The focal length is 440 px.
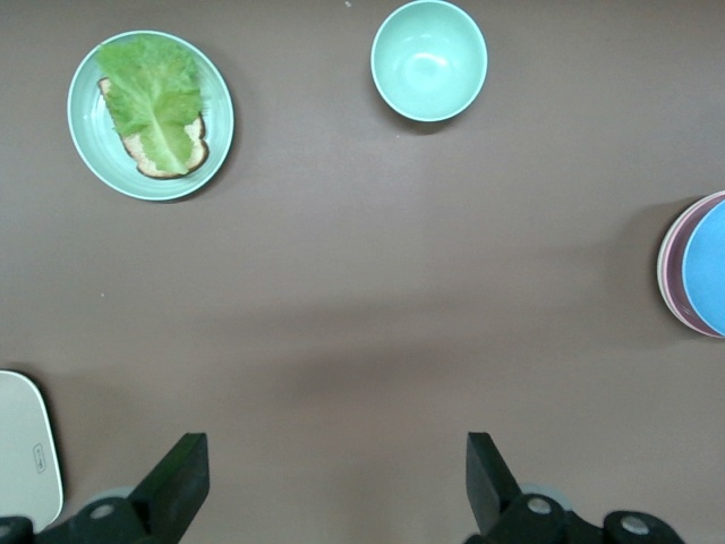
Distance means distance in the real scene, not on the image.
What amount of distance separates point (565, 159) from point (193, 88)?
1.577ft

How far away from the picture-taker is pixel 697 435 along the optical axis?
2.091ft

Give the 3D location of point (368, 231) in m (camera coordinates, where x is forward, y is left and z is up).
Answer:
(0.583, -0.003, 0.060)

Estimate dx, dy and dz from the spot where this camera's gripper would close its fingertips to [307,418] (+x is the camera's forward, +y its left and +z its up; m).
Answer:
(0.453, 0.072, -0.138)

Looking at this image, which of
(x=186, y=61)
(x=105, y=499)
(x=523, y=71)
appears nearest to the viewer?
(x=105, y=499)

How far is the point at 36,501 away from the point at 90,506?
0.67 metres

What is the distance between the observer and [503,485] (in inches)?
4.54

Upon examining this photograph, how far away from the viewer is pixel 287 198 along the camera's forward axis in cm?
57.5

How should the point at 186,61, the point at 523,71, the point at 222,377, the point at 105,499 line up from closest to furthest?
the point at 105,499 → the point at 186,61 → the point at 523,71 → the point at 222,377

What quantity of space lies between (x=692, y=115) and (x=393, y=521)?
2.289 ft

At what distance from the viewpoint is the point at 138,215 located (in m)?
0.57

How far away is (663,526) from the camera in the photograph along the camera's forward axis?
0.309 feet

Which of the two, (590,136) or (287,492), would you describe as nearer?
(590,136)

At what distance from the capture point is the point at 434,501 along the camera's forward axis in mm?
641

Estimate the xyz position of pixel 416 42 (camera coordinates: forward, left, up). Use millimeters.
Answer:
(536, -62, 288)

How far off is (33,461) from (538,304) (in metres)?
0.72

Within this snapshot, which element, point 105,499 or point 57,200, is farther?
point 57,200

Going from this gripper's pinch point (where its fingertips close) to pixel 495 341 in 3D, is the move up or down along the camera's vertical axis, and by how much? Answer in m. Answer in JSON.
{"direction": "down", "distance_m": 0.028}

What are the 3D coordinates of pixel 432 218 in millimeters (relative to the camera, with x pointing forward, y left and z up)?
(583, -88, 78)

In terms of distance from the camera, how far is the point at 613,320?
0.61m

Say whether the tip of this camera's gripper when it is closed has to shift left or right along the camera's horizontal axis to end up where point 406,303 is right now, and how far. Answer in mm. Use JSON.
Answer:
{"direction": "right", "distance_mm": 65}

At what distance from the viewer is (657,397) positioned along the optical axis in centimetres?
62.7

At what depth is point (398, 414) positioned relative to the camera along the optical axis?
2.033 ft

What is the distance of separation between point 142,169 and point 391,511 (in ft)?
1.92

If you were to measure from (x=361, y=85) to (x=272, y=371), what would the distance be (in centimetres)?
39.7

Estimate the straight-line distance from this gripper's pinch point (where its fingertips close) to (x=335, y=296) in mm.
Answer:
432
